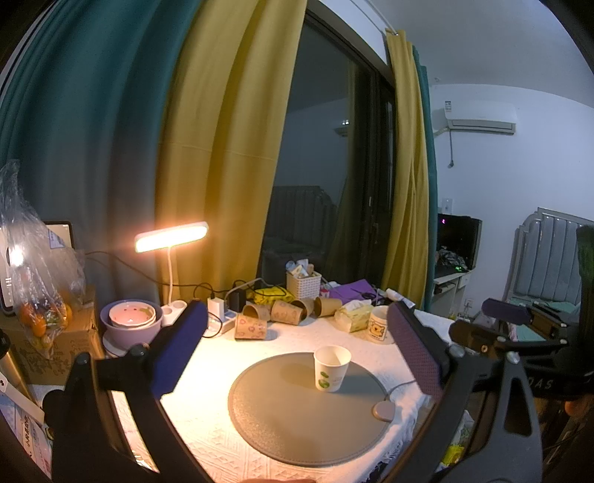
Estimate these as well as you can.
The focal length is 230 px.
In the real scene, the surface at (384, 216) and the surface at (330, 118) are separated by 0.71 m, point to point.
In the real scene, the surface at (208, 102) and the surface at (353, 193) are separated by 1.05 m, point to point.
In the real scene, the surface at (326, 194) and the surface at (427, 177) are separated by 0.75 m, point to point.
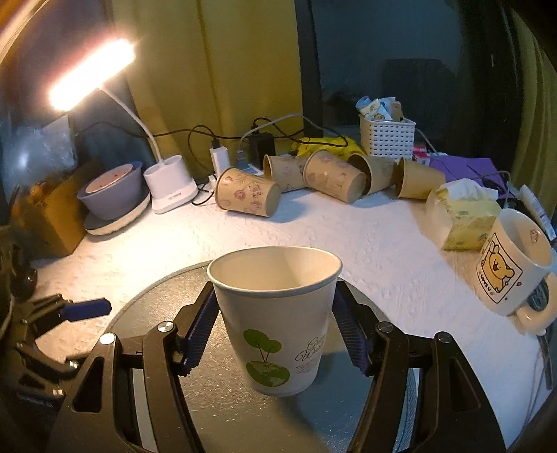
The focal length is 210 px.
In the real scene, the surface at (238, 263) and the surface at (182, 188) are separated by 0.35 m, point to point.
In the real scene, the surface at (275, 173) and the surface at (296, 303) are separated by 0.28 m, point to point.
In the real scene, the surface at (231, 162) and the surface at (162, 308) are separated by 0.30 m, point to point.
